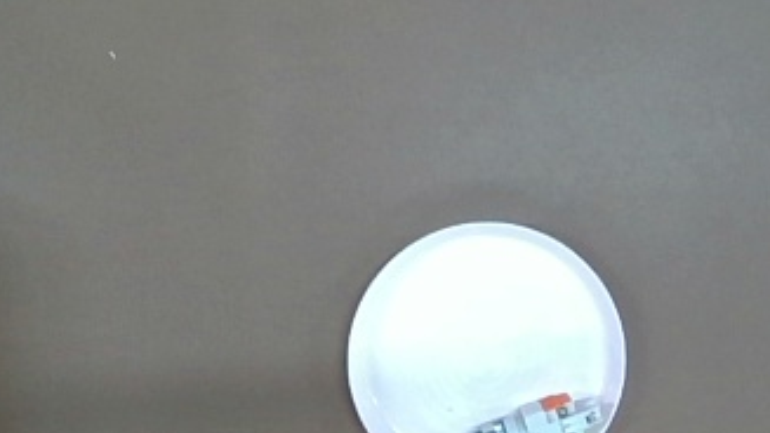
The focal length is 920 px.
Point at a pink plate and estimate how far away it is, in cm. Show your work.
Location: (467, 337)
Endpoints: (347, 360), (625, 360)
Size in the image = 625 − 347 = 278 px
Actual size ≈ 18.6 cm
Depth = focal length × actual size / size in the image = 920 × 18.6 / 278 = 61.6 cm
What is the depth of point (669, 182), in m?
0.610
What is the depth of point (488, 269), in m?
0.610
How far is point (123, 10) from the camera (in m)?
0.599
